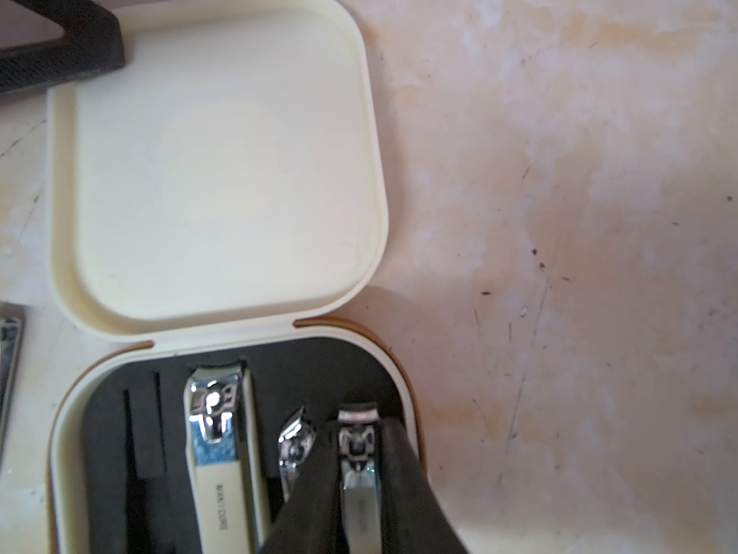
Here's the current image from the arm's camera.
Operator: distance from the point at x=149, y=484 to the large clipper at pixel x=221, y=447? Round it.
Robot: 3 cm
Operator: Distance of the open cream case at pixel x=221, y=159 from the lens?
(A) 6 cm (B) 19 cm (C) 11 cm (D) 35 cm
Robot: (C)
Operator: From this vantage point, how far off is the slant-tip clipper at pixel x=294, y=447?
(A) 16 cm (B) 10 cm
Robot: (B)
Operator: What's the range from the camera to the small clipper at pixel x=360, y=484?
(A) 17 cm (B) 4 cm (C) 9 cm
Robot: (C)
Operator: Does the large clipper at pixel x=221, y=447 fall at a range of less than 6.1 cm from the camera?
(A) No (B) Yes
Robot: (A)
